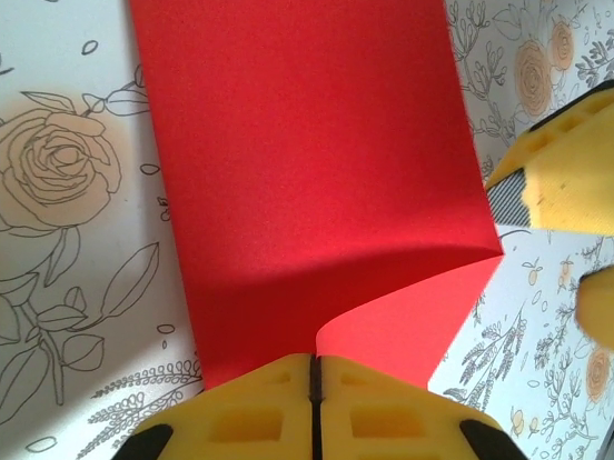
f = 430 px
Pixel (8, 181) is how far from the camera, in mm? 89 millimetres
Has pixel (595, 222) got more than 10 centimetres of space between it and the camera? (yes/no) yes
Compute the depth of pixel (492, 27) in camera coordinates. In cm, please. 19.4 centimetres
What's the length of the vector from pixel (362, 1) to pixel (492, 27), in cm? 9.6 centimetres
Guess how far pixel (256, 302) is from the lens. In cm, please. 11.7 centimetres
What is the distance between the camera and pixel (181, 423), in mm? 64 millimetres
